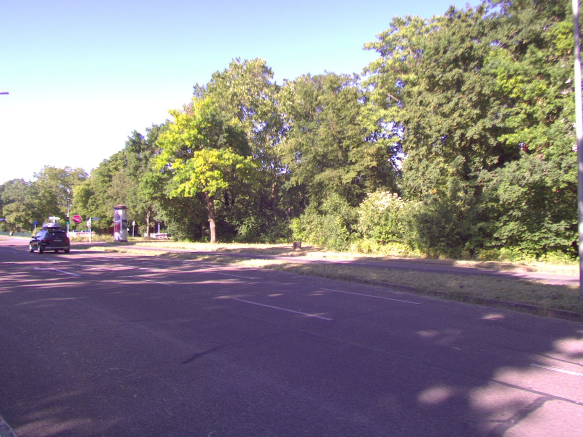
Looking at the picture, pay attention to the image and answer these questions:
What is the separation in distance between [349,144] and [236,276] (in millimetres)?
18068

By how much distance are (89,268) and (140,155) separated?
2149 centimetres

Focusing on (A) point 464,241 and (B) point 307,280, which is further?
(A) point 464,241

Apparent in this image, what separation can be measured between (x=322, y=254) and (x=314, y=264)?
257 inches

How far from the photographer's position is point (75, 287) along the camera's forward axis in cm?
1003

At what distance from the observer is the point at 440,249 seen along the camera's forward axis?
18.0 meters

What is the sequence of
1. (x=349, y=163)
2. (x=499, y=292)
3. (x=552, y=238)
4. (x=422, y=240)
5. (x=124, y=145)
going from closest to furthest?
(x=499, y=292), (x=552, y=238), (x=422, y=240), (x=349, y=163), (x=124, y=145)

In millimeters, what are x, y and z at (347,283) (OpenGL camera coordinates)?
(1808, -2047, -12372)

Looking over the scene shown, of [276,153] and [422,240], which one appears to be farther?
[276,153]

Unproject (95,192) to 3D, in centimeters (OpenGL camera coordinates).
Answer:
(-4049, 527, -7822)

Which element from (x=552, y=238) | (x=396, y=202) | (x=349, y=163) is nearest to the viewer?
(x=552, y=238)

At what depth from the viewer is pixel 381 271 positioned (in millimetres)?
13766

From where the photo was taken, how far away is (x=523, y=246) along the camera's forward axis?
16.3 metres

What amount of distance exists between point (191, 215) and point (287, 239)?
11.8 meters

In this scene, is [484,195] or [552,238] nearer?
[552,238]

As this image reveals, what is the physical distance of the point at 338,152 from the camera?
101 ft

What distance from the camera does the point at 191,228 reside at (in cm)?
3952

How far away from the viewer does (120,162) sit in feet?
257

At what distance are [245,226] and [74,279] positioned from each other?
92.0 feet

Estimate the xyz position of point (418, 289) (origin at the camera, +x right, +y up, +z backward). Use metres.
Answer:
(3.48, -1.91, -10.51)

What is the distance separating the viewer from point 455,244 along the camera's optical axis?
60.3ft

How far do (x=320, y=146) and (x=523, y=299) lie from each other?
24055mm

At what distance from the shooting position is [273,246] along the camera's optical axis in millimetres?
33151
